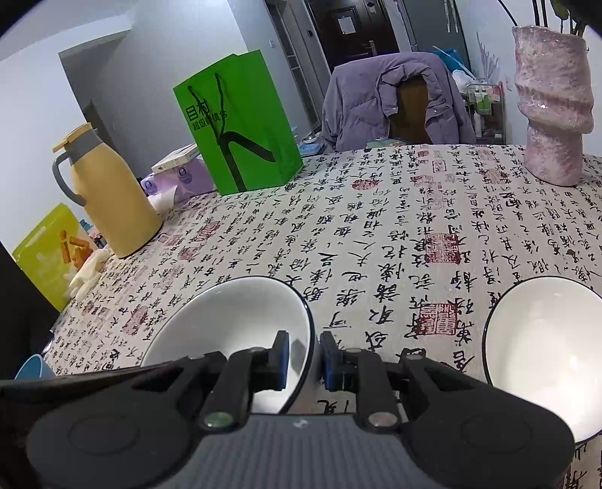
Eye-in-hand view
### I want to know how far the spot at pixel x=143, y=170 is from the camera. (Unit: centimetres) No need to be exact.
approx. 353cm

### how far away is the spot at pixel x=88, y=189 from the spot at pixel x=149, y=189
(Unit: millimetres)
approx. 239mm

